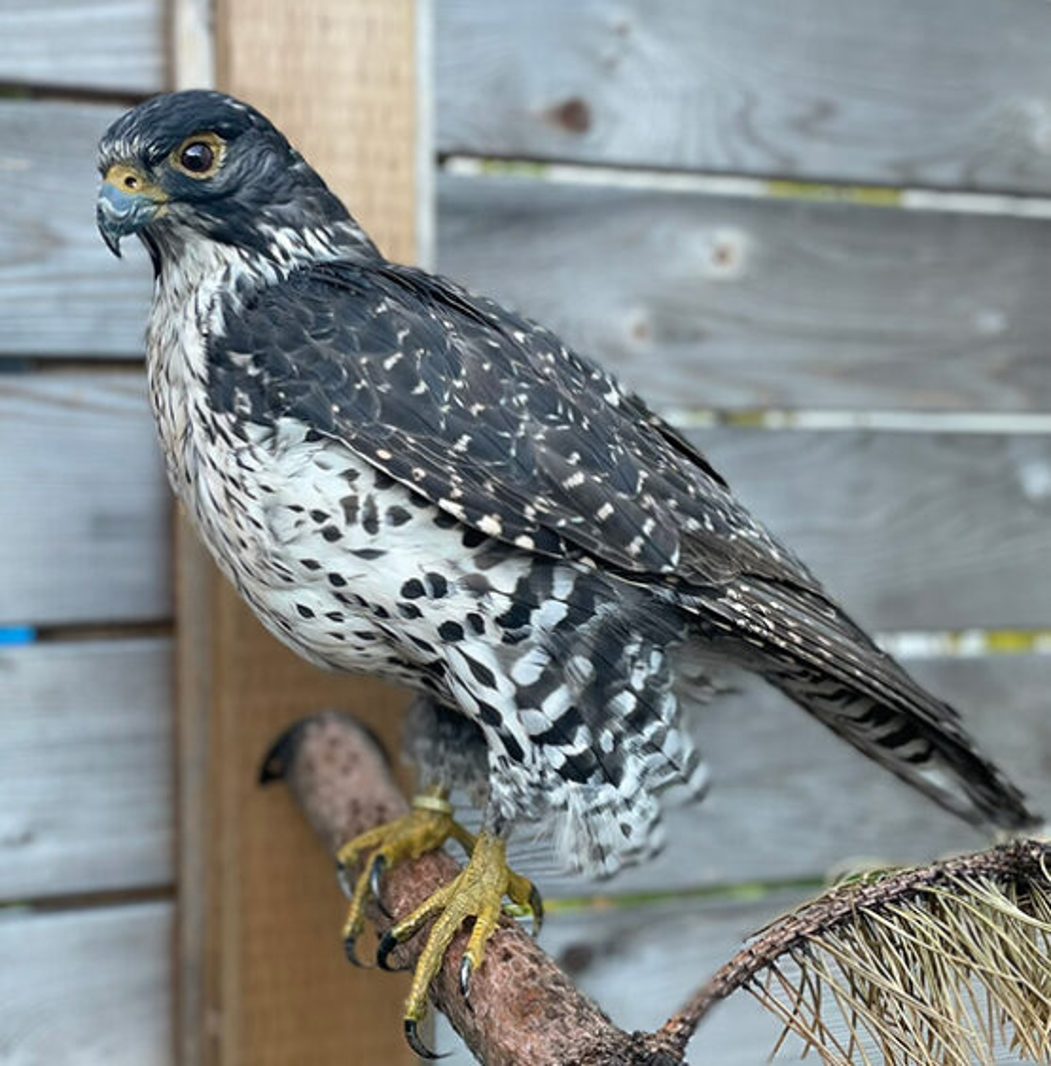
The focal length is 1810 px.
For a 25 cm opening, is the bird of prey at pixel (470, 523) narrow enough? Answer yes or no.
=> Yes.
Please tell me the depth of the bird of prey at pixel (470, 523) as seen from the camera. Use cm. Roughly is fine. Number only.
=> 70
